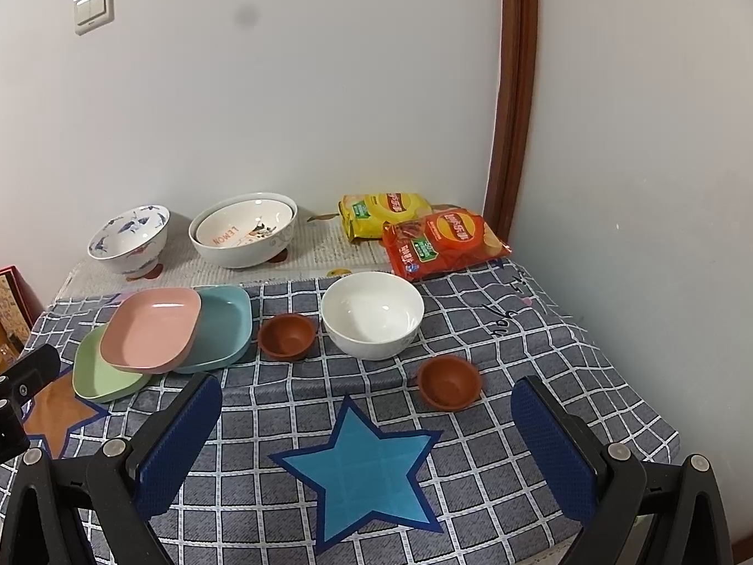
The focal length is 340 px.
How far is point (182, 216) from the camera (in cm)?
62.2
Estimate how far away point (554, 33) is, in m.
0.42
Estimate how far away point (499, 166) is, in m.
0.67
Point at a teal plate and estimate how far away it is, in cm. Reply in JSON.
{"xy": [223, 335], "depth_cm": 42.8}
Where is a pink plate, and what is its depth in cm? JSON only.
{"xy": [149, 332], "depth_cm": 38.6}
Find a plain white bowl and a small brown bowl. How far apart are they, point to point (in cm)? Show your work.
Plain white bowl: at (370, 312), depth ≈ 43.8 cm
Small brown bowl: at (288, 335), depth ≈ 42.4 cm
Difference in the image plane ≈ 11.0 cm
Depth difference = 43.8 - 42.4 = 1.4 cm
Straight-line distance = sqrt(difference in the image plane^2 + depth difference^2) = sqrt(11.0^2 + 1.4^2) = 11.1 cm
